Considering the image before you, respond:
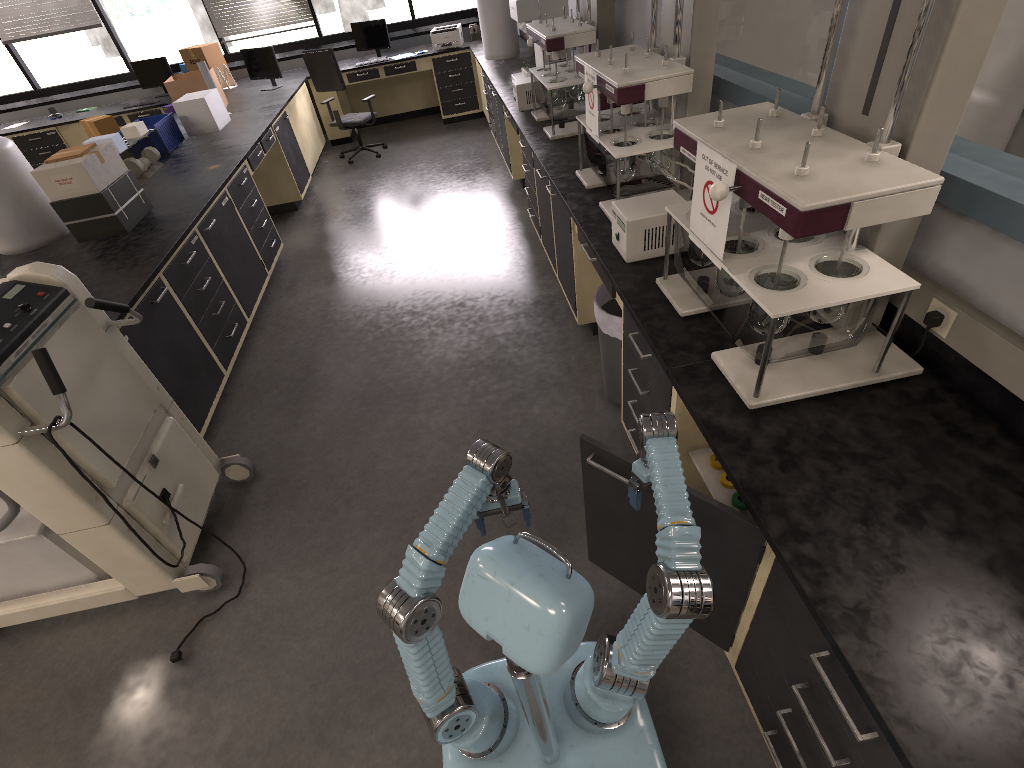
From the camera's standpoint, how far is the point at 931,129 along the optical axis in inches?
45.40

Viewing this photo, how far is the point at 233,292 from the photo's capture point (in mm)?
3530

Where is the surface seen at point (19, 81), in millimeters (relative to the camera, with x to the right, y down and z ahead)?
(-21209, -13027, 22319)

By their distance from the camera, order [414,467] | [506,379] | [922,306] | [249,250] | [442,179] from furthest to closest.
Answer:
[442,179] → [249,250] → [506,379] → [414,467] → [922,306]

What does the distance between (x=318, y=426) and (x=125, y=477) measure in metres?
1.031

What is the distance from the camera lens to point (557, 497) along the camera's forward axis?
7.697 feet

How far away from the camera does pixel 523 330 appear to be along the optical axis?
3350 millimetres

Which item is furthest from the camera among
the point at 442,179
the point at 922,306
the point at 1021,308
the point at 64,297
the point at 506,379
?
the point at 442,179

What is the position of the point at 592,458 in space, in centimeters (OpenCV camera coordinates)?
(23.1, 21.4, 148.9)

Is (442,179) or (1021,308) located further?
(442,179)

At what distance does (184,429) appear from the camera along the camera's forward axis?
2387 millimetres

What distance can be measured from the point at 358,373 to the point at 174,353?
971 mm

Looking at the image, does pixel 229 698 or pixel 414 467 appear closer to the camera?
pixel 229 698

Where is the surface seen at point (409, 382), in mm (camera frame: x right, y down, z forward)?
(-615, -9, 3110)

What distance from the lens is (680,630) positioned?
992mm

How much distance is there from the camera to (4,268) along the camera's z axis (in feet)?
9.771

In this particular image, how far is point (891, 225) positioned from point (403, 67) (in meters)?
7.009

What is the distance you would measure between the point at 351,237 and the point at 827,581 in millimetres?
4697

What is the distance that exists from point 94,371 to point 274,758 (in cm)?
149.5

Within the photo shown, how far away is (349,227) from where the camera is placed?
5.022 m

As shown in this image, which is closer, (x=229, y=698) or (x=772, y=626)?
(x=772, y=626)

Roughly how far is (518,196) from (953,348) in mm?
4226

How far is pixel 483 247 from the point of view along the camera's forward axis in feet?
14.149
